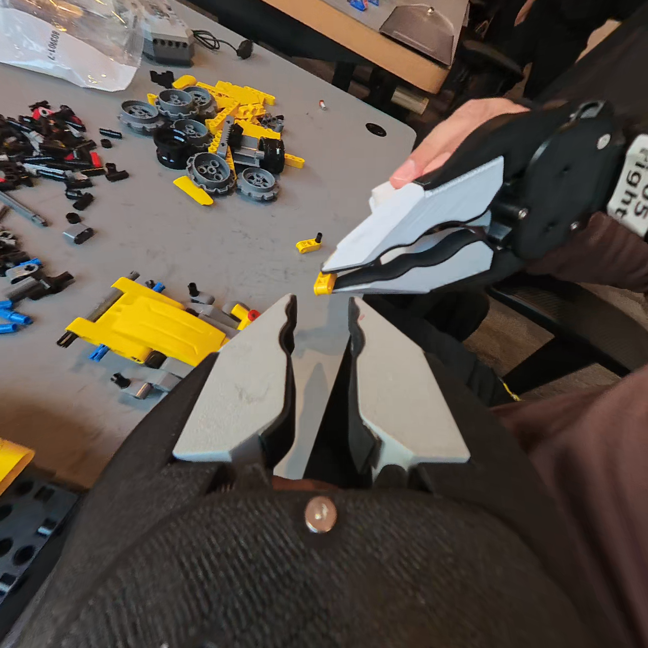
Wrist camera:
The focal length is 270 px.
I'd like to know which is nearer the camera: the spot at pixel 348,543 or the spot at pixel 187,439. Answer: It's the spot at pixel 348,543.
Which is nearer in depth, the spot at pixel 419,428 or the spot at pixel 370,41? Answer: the spot at pixel 419,428
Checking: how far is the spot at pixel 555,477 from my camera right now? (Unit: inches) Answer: Around 7.5 in.
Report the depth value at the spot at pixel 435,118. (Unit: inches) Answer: The depth is 84.2 in.
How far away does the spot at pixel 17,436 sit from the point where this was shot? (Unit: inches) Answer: 5.2 in, roughly.
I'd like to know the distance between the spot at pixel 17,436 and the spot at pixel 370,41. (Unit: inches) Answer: That's roughly 22.8 in.
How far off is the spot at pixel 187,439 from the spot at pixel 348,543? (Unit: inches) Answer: roughly 1.7 in
